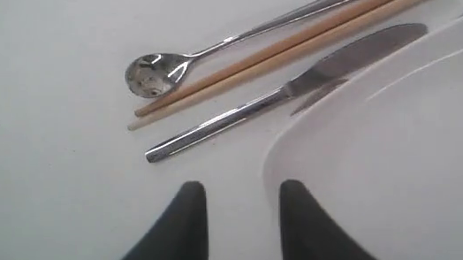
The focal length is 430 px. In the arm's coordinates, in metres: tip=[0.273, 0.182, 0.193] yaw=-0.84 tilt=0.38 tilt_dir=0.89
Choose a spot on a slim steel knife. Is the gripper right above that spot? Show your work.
Slim steel knife: pixel (366, 50)
Spot straight below the gripper: (250, 177)
Offset right in the image ≈ 0.080 m
Offset up in the image ≈ 0.091 m
Image right, in the arm's axes = (cos(yaw), sin(yaw)) = (cos(-0.84), sin(-0.84)) = (0.667, -0.745)
Image up, in the arm's axes = (-sin(yaw), cos(yaw)) = (0.745, 0.667)
Move = offset right · image right + offset up · image up = 0.080 · (0.667, -0.745) + 0.091 · (0.745, 0.667) = (0.121, 0.001) m
New position = tip + move = (0.273, 0.182) + (0.121, 0.001) = (0.394, 0.183) m
Length of the move = √(0.121² + 0.001²) = 0.121 m
Lined up (within 0.02 m)? 0.121 ≥ 0.02, so no
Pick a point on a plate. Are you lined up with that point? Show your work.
Plate: pixel (407, 155)
Spot straight below the gripper: (250, 177)
Offset right in the image ≈ 0.109 m
Offset up in the image ≈ 0.019 m
Image right, in the arm's axes = (cos(yaw), sin(yaw)) = (cos(-0.84), sin(-0.84)) = (0.667, -0.745)
Image up, in the arm's axes = (-sin(yaw), cos(yaw)) = (0.745, 0.667)
Move = offset right · image right + offset up · image up = 0.109 · (0.667, -0.745) + 0.019 · (0.745, 0.667) = (0.087, -0.069) m
New position = tip + move = (0.273, 0.182) + (0.087, -0.069) = (0.360, 0.113) m
Length of the move = √(0.087² + (-0.069)²) = 0.111 m
Lined up (within 0.02 m)? 0.111 ≥ 0.02, so no
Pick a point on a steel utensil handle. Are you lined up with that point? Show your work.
Steel utensil handle: pixel (226, 119)
Spot straight below the gripper: (250, 177)
Offset right in the image ≈ -0.018 m
Offset up in the image ≈ 0.040 m
Image right, in the arm's axes = (cos(yaw), sin(yaw)) = (cos(-0.84), sin(-0.84)) = (0.667, -0.745)
Image up, in the arm's axes = (-sin(yaw), cos(yaw)) = (0.745, 0.667)
Move = offset right · image right + offset up · image up = -0.018 · (0.667, -0.745) + 0.040 · (0.745, 0.667) = (0.018, 0.040) m
New position = tip + move = (0.273, 0.182) + (0.018, 0.040) = (0.291, 0.222) m
Length of the move = √(0.018² + 0.040²) = 0.044 m
Lined up (within 0.02 m)? 0.044 ≥ 0.02, so no
